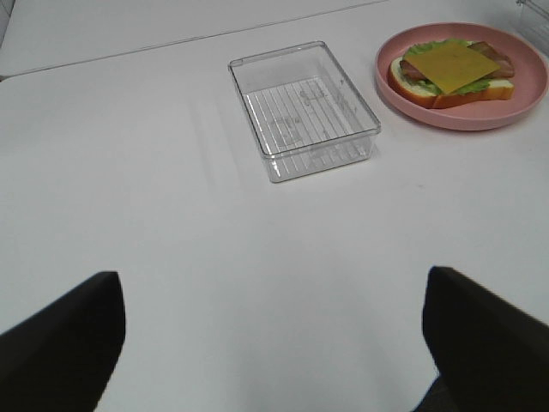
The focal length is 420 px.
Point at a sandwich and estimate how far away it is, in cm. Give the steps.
Pixel: (447, 73)
Edge pixels: (388, 82), (512, 64)
Size in the image = √((512 - 388)² + (82 - 64)²) = 125 px
Physical size ≈ 15.4 cm
Depth = focal length · physical size / size in the image = 420 · 15.4 / 125 = 51.7 cm
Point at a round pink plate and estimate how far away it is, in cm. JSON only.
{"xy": [479, 115], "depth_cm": 52.0}
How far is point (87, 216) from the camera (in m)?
0.461
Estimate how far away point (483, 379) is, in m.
0.093
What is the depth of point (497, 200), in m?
0.440
